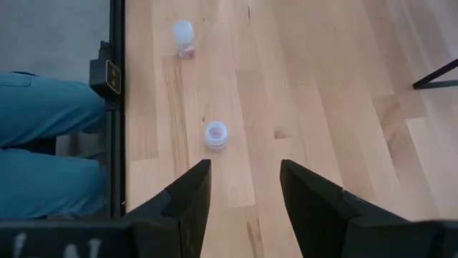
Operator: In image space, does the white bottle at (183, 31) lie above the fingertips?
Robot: Yes.
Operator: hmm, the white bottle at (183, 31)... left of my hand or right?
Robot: Left.
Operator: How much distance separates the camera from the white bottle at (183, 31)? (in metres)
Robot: 0.359 metres.
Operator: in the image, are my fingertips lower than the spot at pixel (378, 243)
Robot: No.
